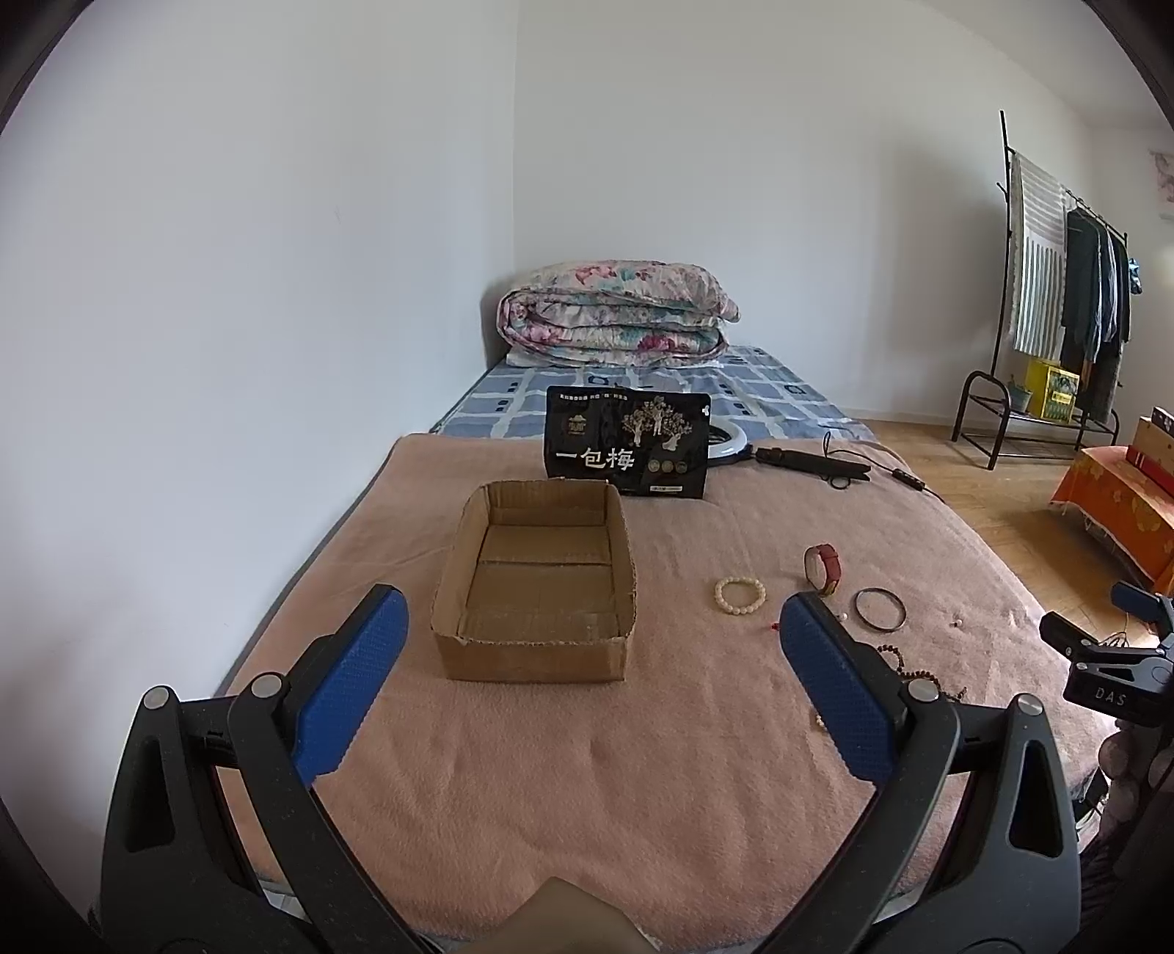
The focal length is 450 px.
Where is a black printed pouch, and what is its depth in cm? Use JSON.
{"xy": [628, 450], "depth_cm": 64.6}
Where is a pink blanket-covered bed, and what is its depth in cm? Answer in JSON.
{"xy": [660, 770], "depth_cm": 28.4}
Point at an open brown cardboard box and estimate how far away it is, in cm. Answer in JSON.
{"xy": [535, 587], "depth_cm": 47.1}
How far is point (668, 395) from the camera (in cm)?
62.6
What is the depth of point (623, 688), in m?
0.358
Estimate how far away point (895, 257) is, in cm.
158.5
